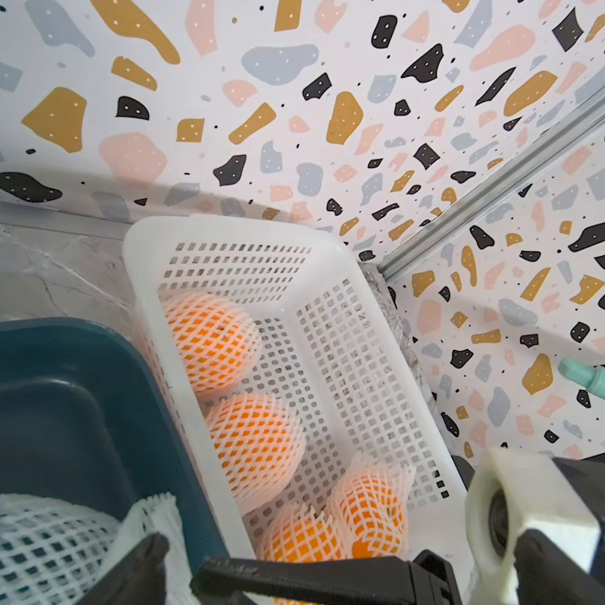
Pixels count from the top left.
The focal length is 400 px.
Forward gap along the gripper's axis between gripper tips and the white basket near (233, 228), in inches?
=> 10.6
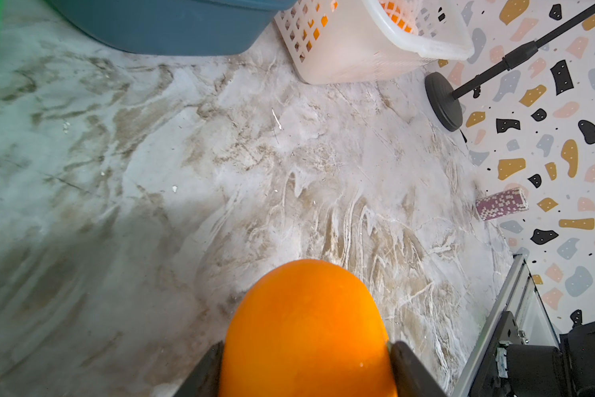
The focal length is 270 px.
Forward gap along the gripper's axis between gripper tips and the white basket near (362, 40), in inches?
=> 6.6
